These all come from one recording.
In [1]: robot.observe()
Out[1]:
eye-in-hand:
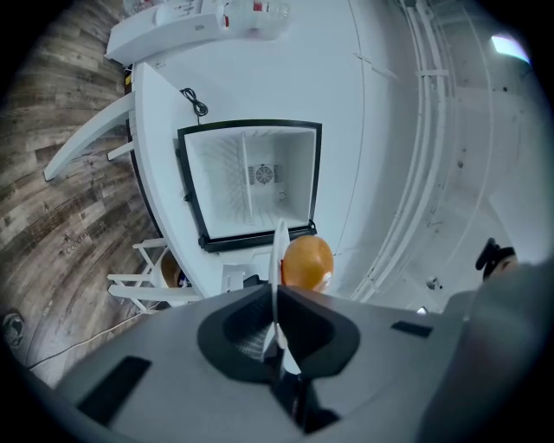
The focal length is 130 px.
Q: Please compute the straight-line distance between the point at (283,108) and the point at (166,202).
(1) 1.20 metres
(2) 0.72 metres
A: (2)
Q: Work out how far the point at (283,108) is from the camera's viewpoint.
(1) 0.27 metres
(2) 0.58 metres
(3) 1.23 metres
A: (2)
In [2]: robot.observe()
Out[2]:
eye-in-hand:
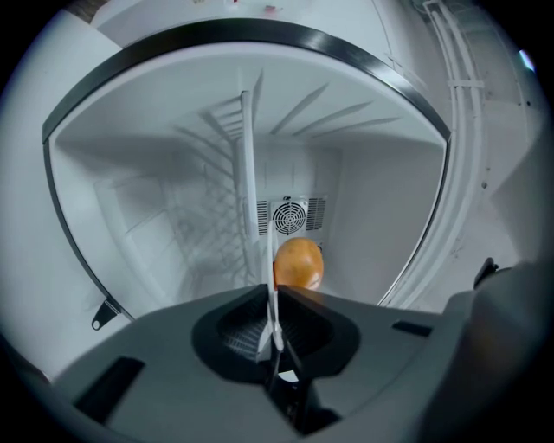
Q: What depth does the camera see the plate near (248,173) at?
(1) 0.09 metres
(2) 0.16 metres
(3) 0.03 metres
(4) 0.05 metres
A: (1)
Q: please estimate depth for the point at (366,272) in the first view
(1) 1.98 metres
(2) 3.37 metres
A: (1)
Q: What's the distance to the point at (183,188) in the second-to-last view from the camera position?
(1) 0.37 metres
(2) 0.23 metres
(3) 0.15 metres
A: (1)
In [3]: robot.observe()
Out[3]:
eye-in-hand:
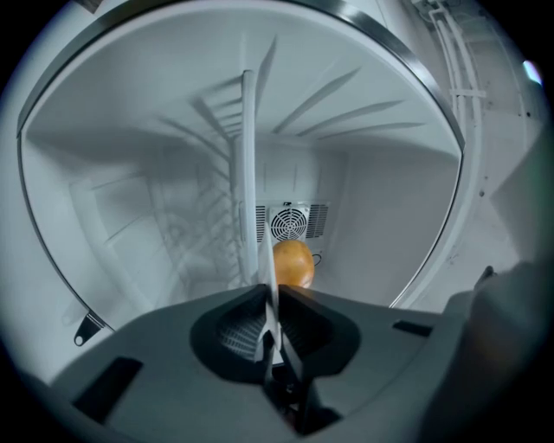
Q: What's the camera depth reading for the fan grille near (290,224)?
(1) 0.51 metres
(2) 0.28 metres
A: (2)
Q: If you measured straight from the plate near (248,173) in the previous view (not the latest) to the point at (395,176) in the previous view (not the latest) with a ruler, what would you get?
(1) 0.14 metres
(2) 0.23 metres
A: (2)
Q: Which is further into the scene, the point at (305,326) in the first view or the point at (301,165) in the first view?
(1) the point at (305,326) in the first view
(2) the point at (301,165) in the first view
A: (2)
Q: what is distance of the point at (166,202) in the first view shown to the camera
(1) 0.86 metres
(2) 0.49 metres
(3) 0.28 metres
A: (3)
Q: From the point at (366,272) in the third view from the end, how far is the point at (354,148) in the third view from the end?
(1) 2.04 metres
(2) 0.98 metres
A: (1)
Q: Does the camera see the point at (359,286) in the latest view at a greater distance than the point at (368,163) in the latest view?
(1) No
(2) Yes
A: (2)
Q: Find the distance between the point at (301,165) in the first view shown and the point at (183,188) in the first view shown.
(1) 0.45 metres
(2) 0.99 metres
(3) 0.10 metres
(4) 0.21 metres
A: (1)
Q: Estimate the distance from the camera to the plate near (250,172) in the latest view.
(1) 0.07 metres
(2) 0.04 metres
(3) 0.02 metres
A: (1)
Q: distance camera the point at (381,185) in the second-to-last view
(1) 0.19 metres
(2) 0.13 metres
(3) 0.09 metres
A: (1)
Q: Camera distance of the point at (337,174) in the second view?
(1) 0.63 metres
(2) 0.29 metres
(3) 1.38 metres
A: (2)
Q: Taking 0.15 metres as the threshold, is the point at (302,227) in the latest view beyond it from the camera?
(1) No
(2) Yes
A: (2)
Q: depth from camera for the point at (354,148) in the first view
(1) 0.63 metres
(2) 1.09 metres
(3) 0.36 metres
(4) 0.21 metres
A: (2)
